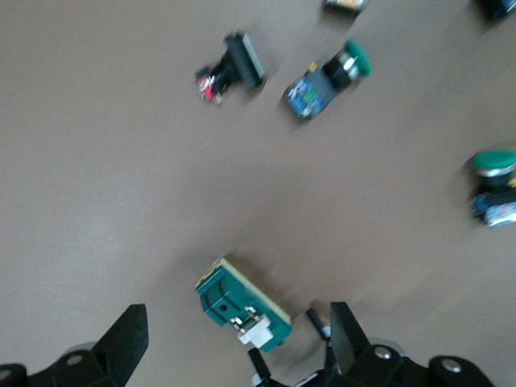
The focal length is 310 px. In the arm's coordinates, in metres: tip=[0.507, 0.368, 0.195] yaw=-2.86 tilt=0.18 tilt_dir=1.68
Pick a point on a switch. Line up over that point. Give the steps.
Switch: at (242, 305)
Where the gripper would land: (253, 199)
Gap right in the picture ≈ -0.012 m
Gap up in the picture ≈ -0.106 m
Picture right, in the arm's axes = (cos(yaw), sin(yaw)) = (cos(-2.86), sin(-2.86)) = (-0.961, -0.278)
Picture up, in the arm's axes = (-sin(yaw), cos(yaw)) = (0.278, -0.961)
Move = gap right × picture right + gap up × picture up = -0.012 × (-0.961, -0.278) + (-0.106) × (0.278, -0.961) = (-0.018, 0.105) m
Goal = tip + move = (0.507, 0.368) + (-0.018, 0.105) = (0.489, 0.473) m
Distance to move = √((-0.018)² + 0.105²) = 0.107 m
Lined up before the move (within 0.02 m)? 0.107 ≥ 0.02, so no
